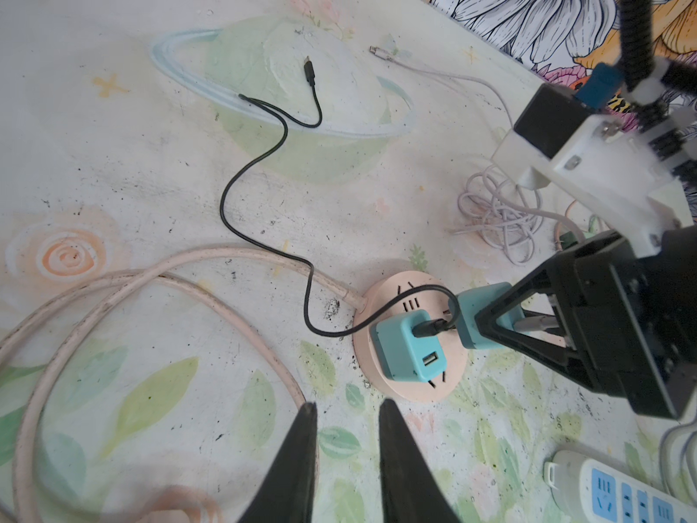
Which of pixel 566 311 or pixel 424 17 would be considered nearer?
pixel 566 311

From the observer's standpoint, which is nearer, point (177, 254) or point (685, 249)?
point (685, 249)

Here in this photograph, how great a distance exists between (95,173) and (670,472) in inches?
25.81

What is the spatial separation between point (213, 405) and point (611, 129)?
0.908ft

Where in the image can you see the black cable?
[235,178]

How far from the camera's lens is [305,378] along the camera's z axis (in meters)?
0.23

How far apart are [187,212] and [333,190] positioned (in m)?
0.13

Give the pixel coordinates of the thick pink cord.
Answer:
(123, 290)

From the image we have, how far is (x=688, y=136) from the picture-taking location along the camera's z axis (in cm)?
12.6

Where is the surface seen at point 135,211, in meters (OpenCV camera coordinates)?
(-0.157, -0.034, 0.216)

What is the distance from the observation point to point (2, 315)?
176mm

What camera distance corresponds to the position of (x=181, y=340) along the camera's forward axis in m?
0.21

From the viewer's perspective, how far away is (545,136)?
0.15m

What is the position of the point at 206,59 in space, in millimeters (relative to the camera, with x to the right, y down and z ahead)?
(-133, -178, 272)

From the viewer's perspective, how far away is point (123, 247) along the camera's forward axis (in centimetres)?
20.7

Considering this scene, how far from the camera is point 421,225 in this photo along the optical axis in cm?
31.6

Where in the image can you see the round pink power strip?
(413,384)

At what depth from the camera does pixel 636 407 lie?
122 mm

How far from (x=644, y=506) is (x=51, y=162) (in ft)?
1.91

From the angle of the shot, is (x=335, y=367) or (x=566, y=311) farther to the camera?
(x=335, y=367)
